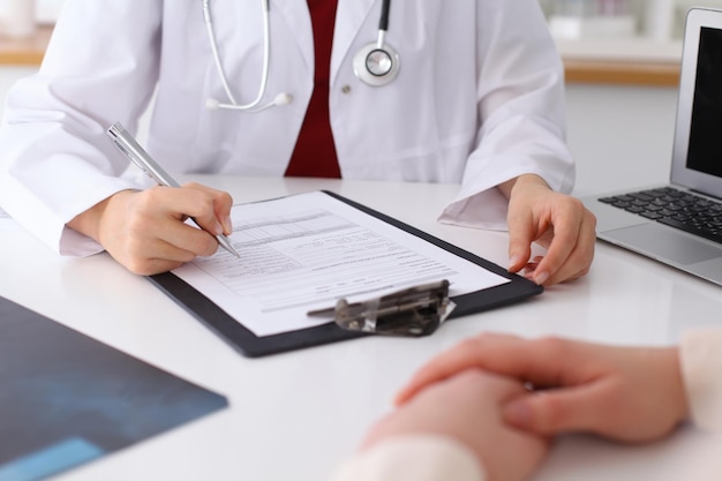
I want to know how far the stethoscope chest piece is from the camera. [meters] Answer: Approximately 1.490 m.
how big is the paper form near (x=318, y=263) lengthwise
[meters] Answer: Approximately 0.274 m.
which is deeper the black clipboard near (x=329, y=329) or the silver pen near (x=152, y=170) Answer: The silver pen.
